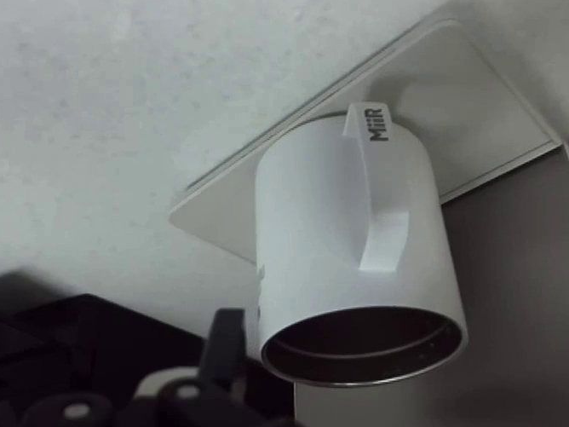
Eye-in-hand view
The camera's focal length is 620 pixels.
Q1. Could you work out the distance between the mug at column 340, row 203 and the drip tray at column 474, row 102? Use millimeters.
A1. 85 mm

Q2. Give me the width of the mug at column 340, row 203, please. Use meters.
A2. 0.079 m

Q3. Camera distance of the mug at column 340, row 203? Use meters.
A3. 0.238 m

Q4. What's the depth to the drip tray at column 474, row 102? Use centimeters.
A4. 27.4 cm

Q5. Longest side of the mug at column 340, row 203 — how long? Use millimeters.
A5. 121 mm

